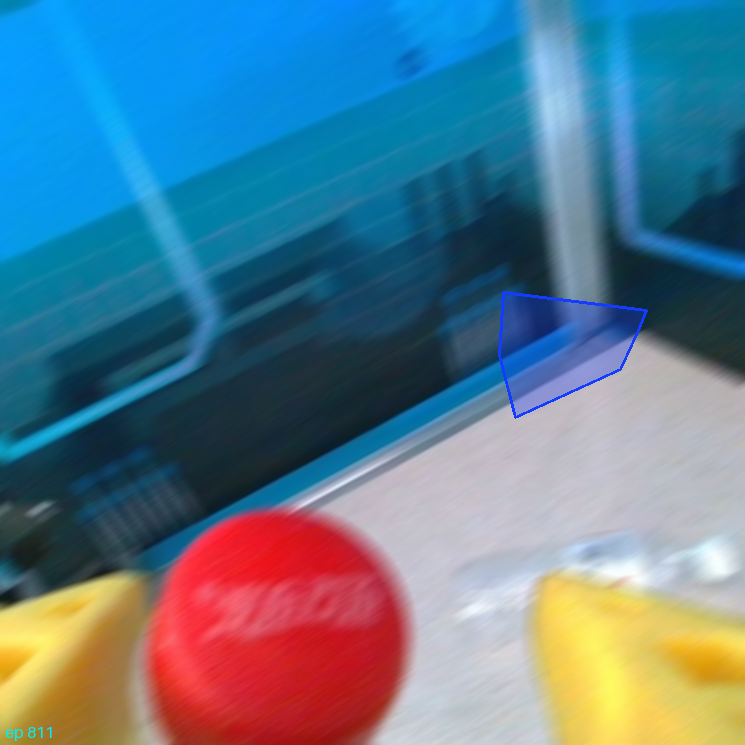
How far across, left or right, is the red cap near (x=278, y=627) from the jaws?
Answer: left by 8 mm
